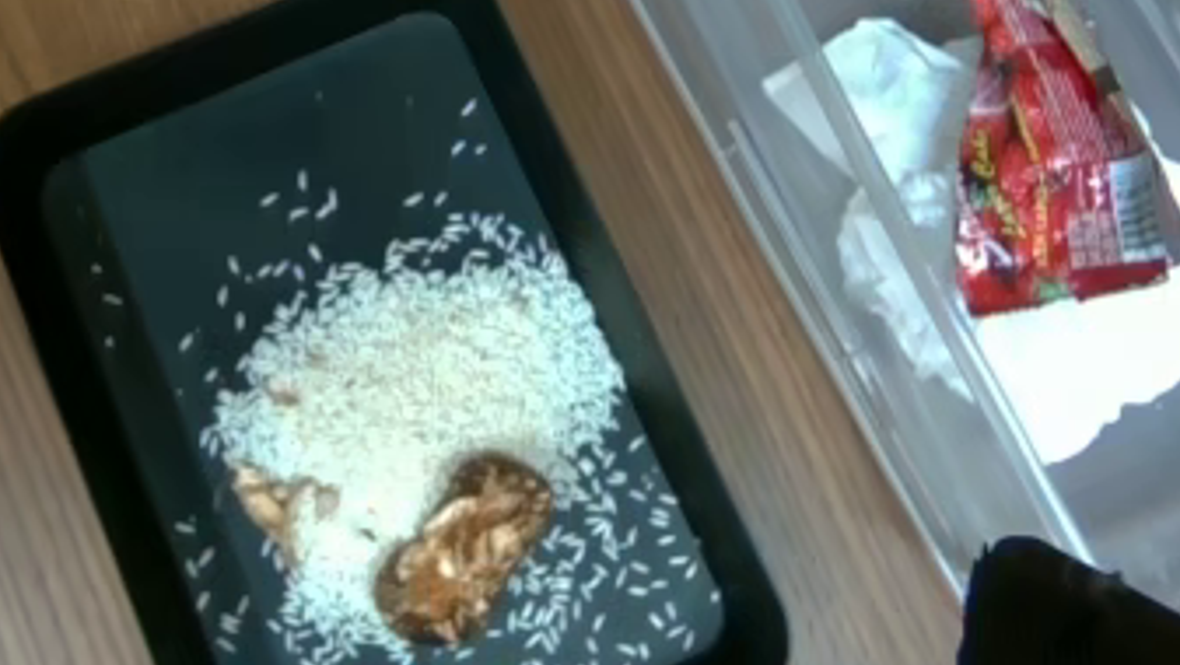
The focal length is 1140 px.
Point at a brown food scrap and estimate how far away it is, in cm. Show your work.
Location: (442, 579)
Endpoints: (407, 635), (522, 463)
Apparent size = √((522 - 407)² + (635 - 463)²) = 207 px
Physical size ≈ 6.9 cm
Distance = focal length · physical size / apparent size = 1140 · 6.9 / 207 = 38.0 cm
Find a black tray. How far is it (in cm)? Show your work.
Location: (334, 89)
Endpoints: (105, 526), (637, 311)
Apparent size = √((637 - 105)² + (526 - 311)²) = 574 px
Physical size ≈ 20.0 cm
Distance = focal length · physical size / apparent size = 1140 · 20.0 / 574 = 39.7 cm
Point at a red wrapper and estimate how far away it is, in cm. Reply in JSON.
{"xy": [1073, 229], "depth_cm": 35.9}
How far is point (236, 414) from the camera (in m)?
0.398
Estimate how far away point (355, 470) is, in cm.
39.4
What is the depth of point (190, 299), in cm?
40.7
